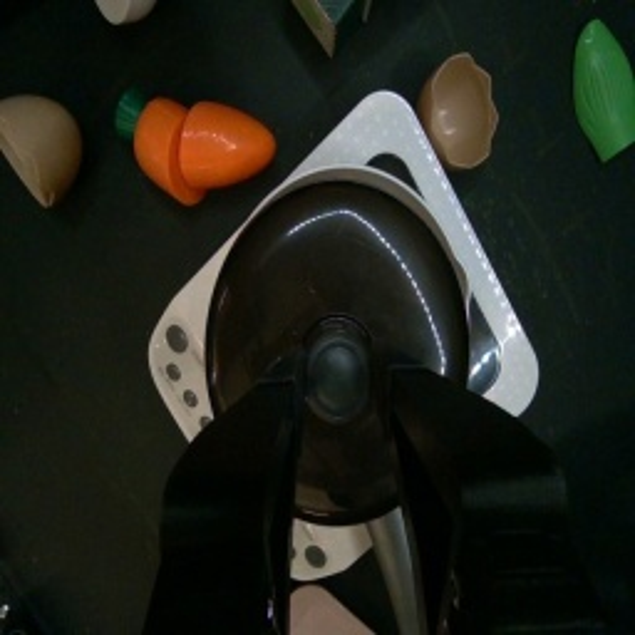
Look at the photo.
**Question:** How far is the surface at (x=172, y=55) from me, looking through this camera?
**Answer:** Its depth is about 22.7 centimeters.

**Question:** What's the distance from my viewpoint to the surface at (x=569, y=311)?
**Answer:** It's roughly 23.7 centimeters from the lens.

**Question:** distance from camera to the surface at (x=477, y=470)?
**Answer:** Roughly 7.3 centimeters.

**Question:** How much more depth does the surface at (x=172, y=117) have than the surface at (x=492, y=522)?
**Answer:** The surface at (x=172, y=117) is farther by 12.8 centimeters.

